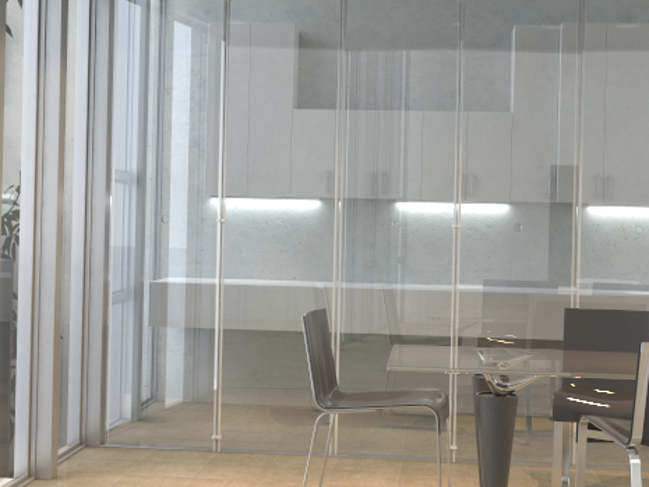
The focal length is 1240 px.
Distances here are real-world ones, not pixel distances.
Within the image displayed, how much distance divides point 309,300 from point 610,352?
182 centimetres

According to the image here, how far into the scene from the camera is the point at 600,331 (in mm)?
6335

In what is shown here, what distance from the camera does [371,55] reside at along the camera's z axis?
699cm

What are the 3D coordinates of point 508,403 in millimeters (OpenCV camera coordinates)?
(773, 673, 5237)

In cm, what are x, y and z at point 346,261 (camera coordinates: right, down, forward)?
(13, 10, 704)

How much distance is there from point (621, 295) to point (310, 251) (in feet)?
5.73

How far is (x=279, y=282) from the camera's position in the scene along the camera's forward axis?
23.1 ft

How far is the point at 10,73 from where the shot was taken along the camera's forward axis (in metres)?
5.80

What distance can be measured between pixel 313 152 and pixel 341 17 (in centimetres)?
79

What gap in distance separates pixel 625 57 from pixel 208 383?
2965 millimetres

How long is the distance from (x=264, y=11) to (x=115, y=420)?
8.23ft

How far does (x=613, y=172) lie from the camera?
271 inches

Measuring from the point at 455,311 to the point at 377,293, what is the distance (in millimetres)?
449

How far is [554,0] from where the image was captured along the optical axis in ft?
22.6

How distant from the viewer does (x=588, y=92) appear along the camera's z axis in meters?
6.90

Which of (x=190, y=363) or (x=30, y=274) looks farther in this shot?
(x=190, y=363)

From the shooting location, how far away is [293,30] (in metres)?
7.02

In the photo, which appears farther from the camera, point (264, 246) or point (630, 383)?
point (264, 246)

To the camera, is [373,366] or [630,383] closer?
[630,383]

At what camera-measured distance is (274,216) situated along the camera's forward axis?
277 inches

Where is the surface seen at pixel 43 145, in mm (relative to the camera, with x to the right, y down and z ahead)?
(-1416, -493, 6204)
